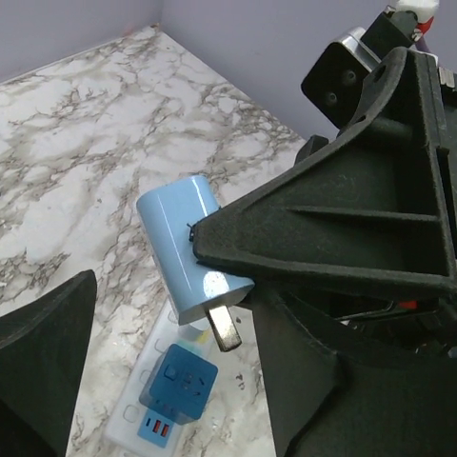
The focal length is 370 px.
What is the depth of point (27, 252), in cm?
50.2
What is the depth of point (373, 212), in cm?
12.1
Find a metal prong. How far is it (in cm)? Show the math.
Location: (225, 328)
Endpoints: (216, 308), (232, 348)
Apparent span = sqrt((232 - 216)**2 + (348 - 308)**2) = 43 px
Actual span ~ 1.4 cm
Depth = focal length * actual span / apparent span = 370 * 1.4 / 43 = 12.0 cm
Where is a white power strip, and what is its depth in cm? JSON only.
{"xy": [132, 419], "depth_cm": 40.6}
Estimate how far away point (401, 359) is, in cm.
6.4
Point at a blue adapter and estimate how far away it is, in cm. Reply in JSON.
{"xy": [179, 381], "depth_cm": 38.4}
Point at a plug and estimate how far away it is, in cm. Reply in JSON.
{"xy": [182, 248], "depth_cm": 12.0}
